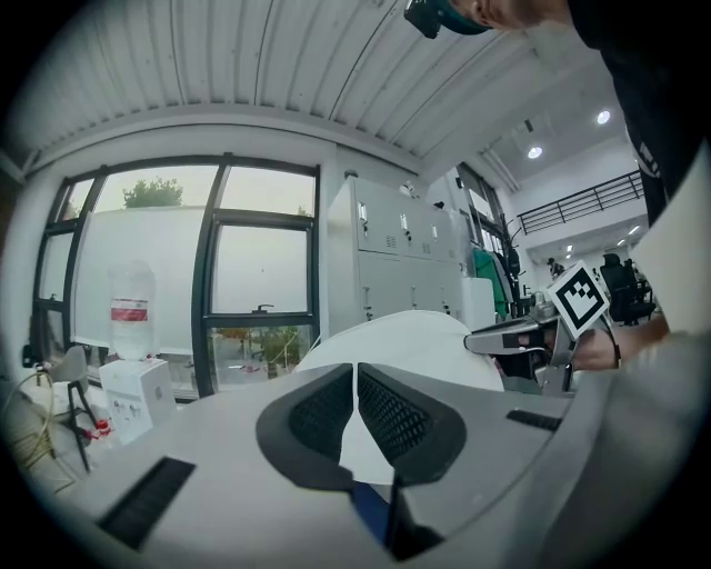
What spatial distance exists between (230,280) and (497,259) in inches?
116.41

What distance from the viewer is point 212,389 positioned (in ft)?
3.29

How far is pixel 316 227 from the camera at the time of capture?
1519 mm

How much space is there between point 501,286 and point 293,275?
235.3 centimetres

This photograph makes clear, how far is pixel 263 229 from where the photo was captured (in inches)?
52.83

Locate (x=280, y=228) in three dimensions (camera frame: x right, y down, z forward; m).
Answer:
(-0.671, -0.482, 1.410)

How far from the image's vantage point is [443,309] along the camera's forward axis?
1.06m

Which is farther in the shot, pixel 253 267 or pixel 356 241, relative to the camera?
pixel 253 267

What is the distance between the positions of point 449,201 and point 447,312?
2008 mm

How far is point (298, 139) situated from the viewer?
1.26m

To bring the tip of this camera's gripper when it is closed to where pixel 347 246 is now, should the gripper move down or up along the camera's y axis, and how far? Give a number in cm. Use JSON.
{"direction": "up", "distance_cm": 24.2}

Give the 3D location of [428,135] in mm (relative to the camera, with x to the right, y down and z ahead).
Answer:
(864, -1736, 1523)

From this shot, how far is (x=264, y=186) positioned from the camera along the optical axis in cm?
141.6

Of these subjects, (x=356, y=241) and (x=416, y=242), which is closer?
(x=356, y=241)

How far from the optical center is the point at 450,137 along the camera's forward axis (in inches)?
56.79

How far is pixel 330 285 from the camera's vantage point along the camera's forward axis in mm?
1129

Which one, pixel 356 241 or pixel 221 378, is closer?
pixel 356 241

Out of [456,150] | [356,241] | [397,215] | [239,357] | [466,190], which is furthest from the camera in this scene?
[466,190]

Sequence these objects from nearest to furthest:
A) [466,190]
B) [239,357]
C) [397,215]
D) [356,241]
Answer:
[356,241], [397,215], [239,357], [466,190]

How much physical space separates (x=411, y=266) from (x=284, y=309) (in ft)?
3.45

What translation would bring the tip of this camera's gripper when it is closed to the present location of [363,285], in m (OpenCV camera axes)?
(0.035, -0.037, 0.707)

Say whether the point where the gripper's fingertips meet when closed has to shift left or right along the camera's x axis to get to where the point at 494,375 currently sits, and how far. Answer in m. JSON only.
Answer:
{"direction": "right", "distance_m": 0.200}

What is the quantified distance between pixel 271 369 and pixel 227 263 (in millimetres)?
965

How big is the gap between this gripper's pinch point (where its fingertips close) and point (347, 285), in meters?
0.76

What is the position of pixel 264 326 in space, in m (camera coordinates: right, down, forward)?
(-0.722, 0.358, 1.236)

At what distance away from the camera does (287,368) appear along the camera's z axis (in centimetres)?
133.1

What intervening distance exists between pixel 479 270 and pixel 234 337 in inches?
102.85
